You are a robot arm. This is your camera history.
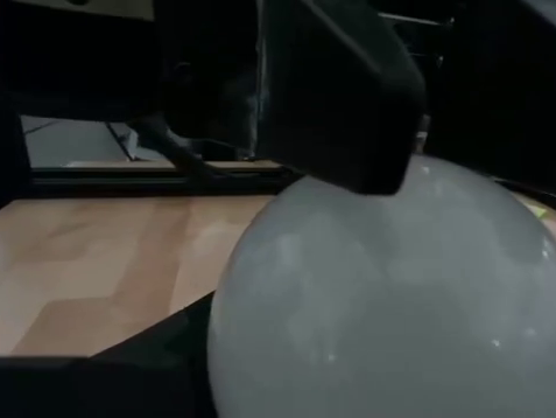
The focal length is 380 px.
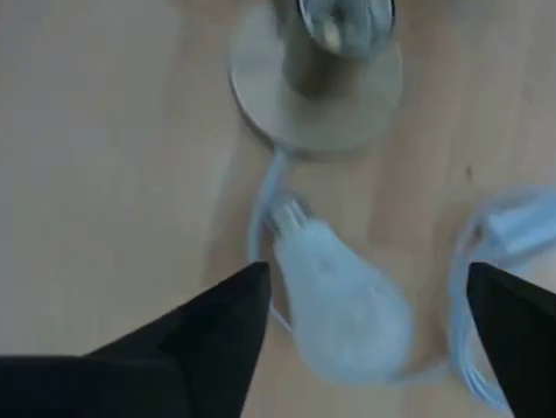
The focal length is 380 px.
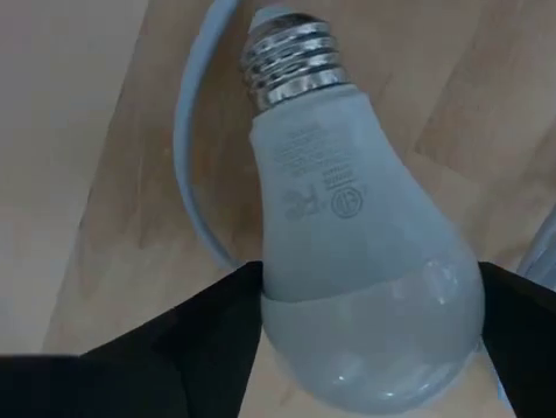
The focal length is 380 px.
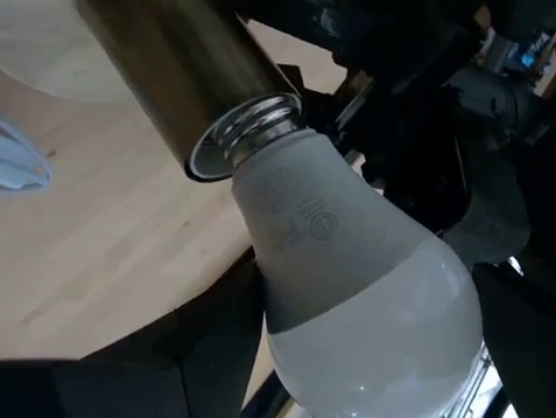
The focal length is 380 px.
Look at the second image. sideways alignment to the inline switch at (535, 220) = 5 inches right
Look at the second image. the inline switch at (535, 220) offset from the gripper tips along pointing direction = 5 inches
